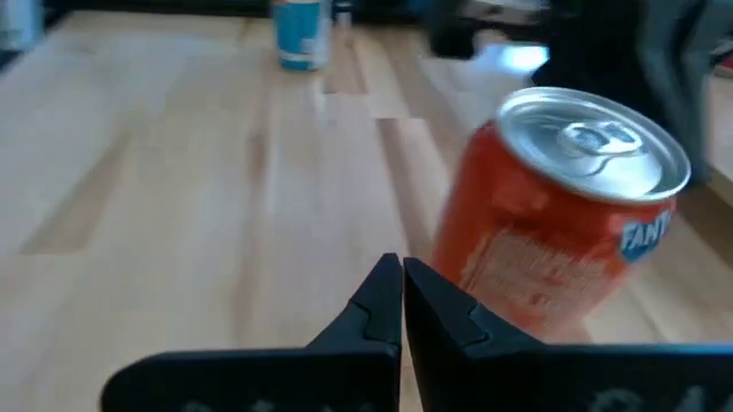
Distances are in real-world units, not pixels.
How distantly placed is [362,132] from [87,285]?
21.0cm

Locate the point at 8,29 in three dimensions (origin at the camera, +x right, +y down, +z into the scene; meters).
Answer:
(-0.341, -0.166, 0.345)

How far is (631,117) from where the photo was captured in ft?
0.437

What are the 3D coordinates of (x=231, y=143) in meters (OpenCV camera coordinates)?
(-0.108, -0.048, 0.282)

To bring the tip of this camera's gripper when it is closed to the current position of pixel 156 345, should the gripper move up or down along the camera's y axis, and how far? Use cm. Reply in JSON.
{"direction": "down", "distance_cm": 4.7}

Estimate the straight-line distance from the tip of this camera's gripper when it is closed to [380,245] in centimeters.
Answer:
11.9

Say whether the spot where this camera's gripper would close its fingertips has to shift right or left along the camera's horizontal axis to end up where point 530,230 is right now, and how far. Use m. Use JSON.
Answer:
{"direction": "right", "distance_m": 0.040}

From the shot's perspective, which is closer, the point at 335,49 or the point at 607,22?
the point at 607,22

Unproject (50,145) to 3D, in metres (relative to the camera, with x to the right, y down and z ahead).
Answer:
(-0.229, -0.043, 0.260)

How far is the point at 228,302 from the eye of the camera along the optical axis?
0.192m

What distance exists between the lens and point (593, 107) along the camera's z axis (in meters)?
0.133

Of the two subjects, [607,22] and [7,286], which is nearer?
[607,22]

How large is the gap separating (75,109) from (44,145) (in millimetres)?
48

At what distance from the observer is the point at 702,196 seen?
29.3cm

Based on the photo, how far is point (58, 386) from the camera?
158mm

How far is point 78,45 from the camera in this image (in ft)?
1.196

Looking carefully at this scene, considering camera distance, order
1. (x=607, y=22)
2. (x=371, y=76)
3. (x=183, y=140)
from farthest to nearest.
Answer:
(x=371, y=76), (x=183, y=140), (x=607, y=22)

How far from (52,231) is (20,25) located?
0.903ft

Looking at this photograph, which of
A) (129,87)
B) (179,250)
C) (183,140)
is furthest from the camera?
(129,87)

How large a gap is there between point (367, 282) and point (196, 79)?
1.094 ft

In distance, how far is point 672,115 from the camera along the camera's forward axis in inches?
5.63

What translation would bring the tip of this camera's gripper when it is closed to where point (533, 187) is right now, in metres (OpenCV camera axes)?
(0.038, -0.025, 0.004)

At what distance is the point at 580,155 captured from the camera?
116 mm

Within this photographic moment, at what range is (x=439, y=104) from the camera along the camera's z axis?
352mm

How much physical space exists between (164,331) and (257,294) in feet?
0.150

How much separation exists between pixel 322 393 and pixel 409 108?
0.328 meters

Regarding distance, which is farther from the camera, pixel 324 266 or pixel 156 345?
pixel 324 266
